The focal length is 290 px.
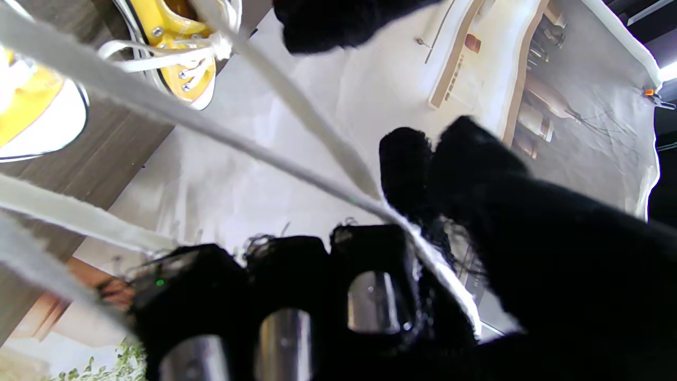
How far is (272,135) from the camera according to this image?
467 mm

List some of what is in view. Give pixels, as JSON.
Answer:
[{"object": "white shoelace", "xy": [293, 169]}]

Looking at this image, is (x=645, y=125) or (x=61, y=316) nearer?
(x=61, y=316)

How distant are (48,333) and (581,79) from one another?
1215mm

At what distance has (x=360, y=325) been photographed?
2.59 inches

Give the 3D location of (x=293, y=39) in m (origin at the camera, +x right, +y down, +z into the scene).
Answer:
(-0.020, -0.073, 0.135)

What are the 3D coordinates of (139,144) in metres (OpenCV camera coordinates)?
(-0.242, -0.063, 0.353)

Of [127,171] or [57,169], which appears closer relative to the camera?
[57,169]

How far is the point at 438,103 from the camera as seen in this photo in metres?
0.598

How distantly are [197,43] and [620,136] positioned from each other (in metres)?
1.090

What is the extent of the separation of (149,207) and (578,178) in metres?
0.931

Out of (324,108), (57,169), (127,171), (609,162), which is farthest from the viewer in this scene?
(609,162)

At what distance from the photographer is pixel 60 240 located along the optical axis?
314 mm

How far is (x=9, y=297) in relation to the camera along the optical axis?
279mm

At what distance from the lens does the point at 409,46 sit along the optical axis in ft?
1.913

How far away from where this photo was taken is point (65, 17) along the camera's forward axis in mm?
177

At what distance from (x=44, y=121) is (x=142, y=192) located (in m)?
0.269

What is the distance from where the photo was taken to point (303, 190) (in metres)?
0.477
